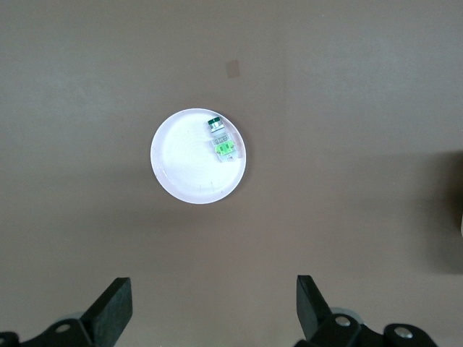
### Which ways, and how much each, should the gripper shift so its fingertips land on the plate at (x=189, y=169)? Give it in centimeters.
7.9 centimeters to the left / 4.1 centimeters up / 39.8 centimeters forward

